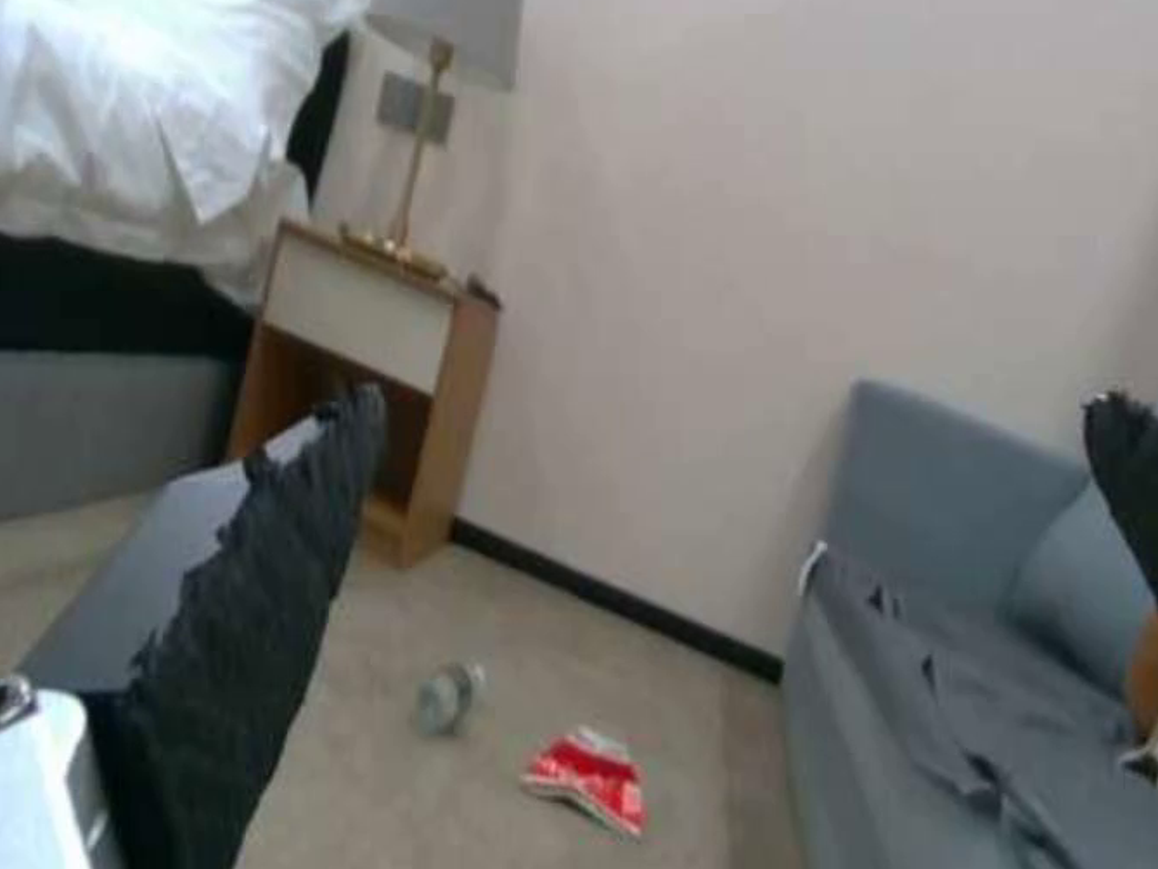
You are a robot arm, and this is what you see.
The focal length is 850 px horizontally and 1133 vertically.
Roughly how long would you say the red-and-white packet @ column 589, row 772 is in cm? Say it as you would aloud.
fifteen centimetres
